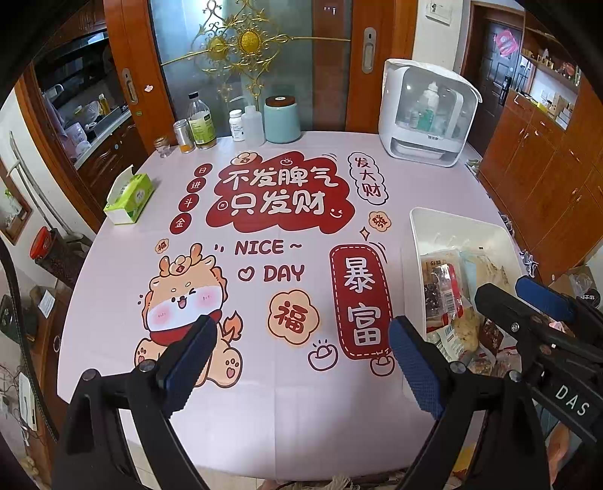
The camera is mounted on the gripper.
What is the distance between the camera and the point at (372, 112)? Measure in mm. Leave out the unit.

642

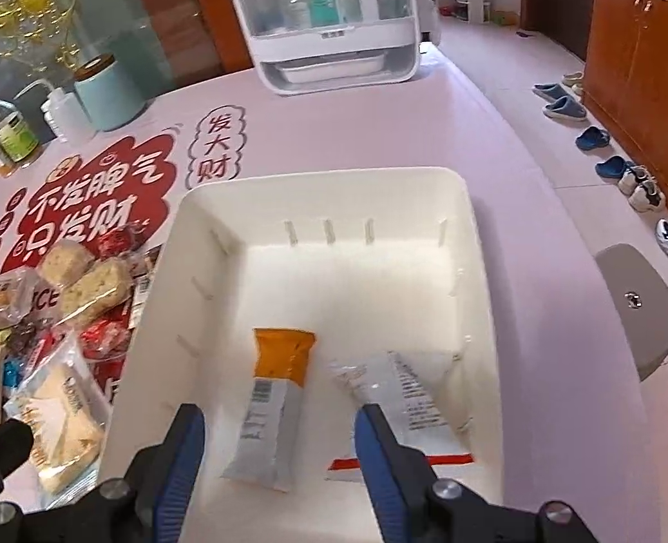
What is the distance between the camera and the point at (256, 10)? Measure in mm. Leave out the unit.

465

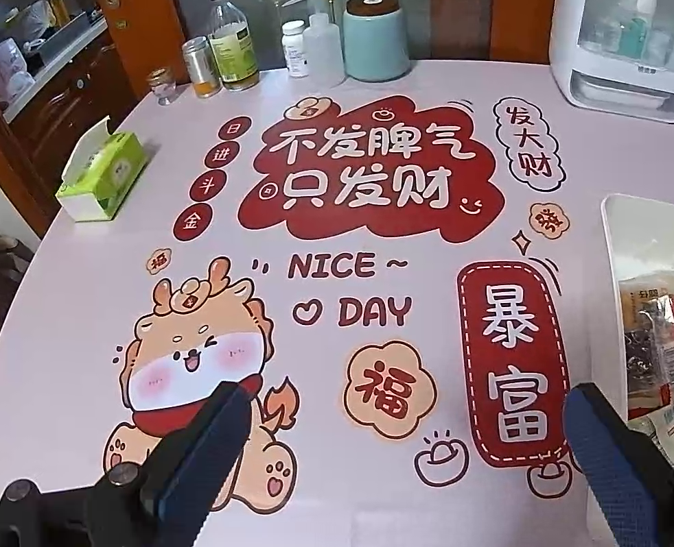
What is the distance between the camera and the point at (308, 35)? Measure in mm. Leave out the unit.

612

